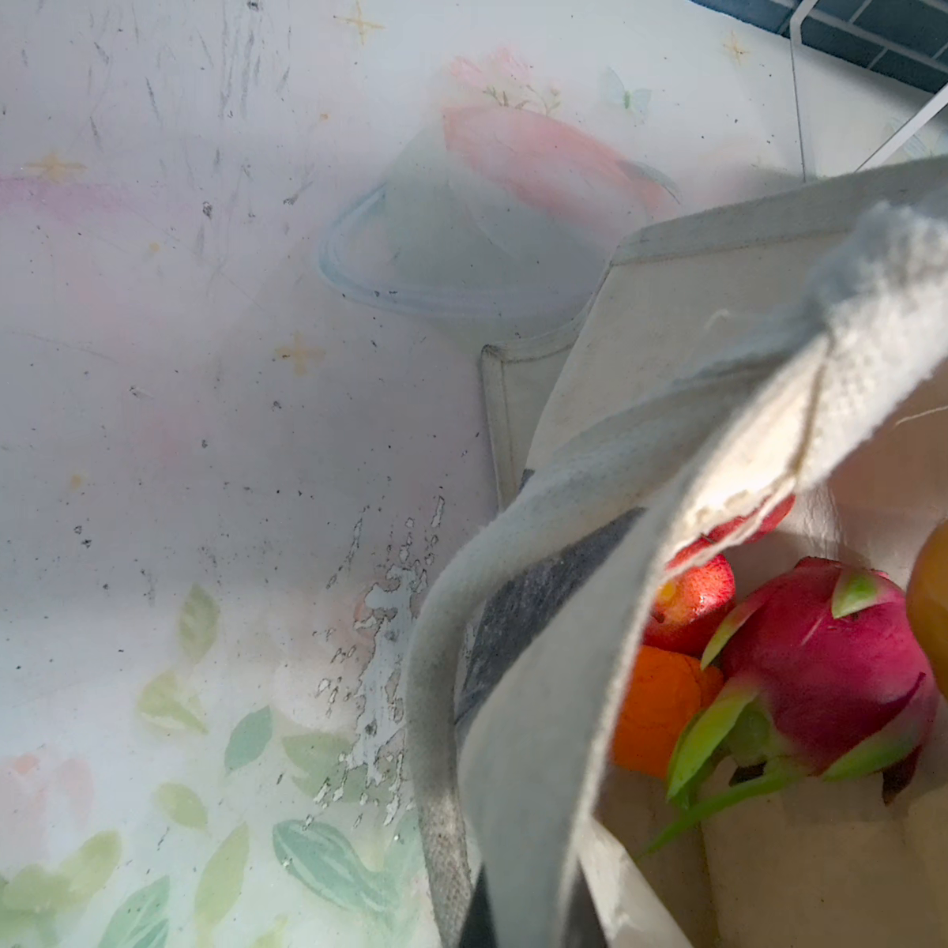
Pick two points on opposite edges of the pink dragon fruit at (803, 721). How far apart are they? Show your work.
Real span: about 8.3 cm
Endpoints: (719, 695), (918, 757)
Apparent span = sqrt((918 - 719)^2 + (757 - 695)^2) = 208 px
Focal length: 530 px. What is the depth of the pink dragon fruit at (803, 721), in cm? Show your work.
Depth = focal length * real span / apparent span = 530 * 8.3 / 208 = 21.1 cm
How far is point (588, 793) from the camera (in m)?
0.062
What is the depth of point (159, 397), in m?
0.255
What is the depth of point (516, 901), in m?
0.063
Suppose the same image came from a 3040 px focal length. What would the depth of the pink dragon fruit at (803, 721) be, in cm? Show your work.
Depth = focal length * real span / apparent span = 3040 * 8.3 / 208 = 121.3 cm
